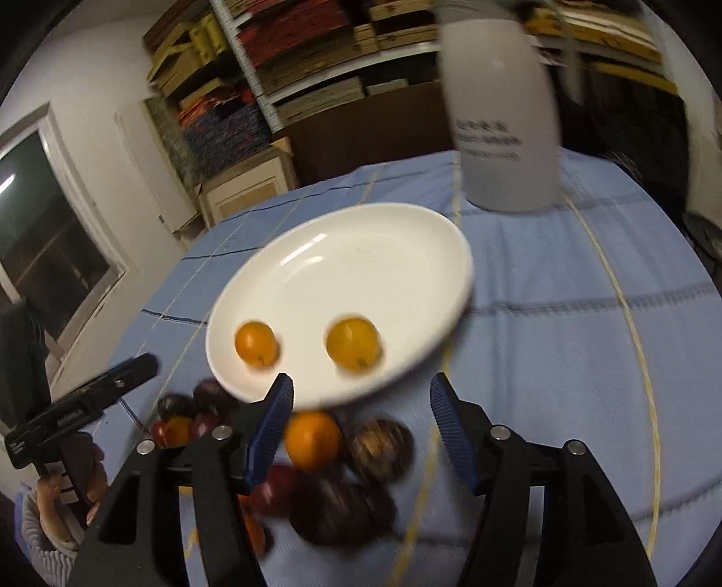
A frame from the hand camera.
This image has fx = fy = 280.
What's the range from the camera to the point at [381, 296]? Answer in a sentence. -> Seen from the camera, the point at [381, 296] lies at a depth of 251 mm.
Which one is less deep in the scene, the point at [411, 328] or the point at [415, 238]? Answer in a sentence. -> When the point at [411, 328] and the point at [415, 238] are compared by distance to the camera, the closer is the point at [411, 328].
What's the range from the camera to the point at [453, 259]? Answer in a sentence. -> The point at [453, 259] has a depth from the camera of 225 mm.
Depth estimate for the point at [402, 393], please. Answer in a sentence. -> The point at [402, 393] has a depth from the camera of 182 mm.
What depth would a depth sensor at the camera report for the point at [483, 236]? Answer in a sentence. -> The camera is separated from the point at [483, 236] by 271 mm.
